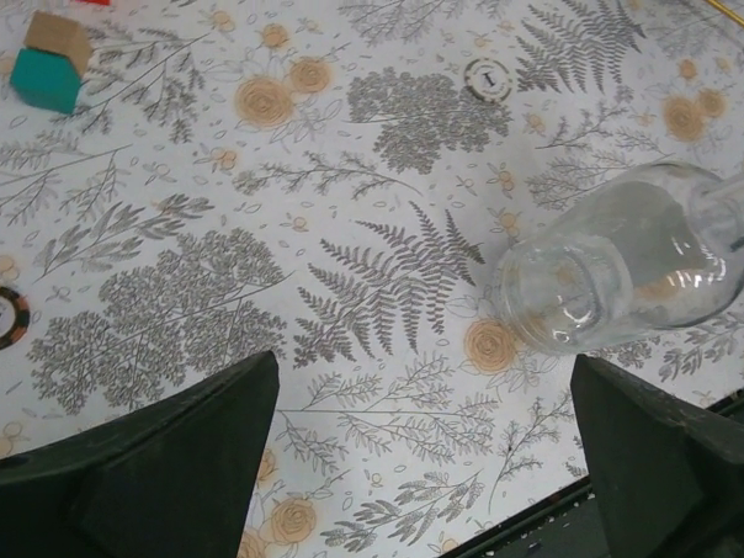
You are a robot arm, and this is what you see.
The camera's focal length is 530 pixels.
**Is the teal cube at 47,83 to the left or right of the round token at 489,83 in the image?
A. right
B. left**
B.

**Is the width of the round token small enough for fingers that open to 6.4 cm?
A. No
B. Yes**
B.

